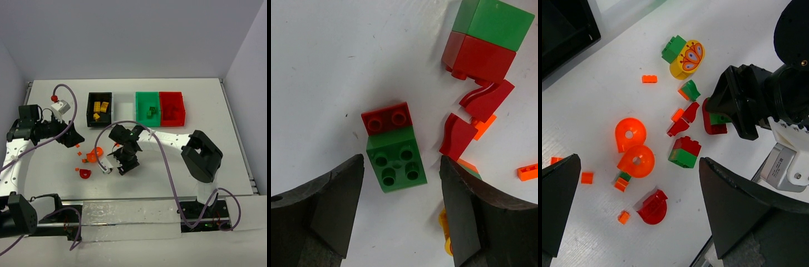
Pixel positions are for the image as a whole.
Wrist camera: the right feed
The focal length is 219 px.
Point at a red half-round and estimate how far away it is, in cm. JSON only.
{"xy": [654, 207], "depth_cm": 31.9}
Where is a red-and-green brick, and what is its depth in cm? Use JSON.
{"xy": [685, 151], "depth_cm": 33.1}
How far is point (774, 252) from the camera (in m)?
0.06
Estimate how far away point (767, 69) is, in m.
0.45
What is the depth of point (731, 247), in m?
0.09
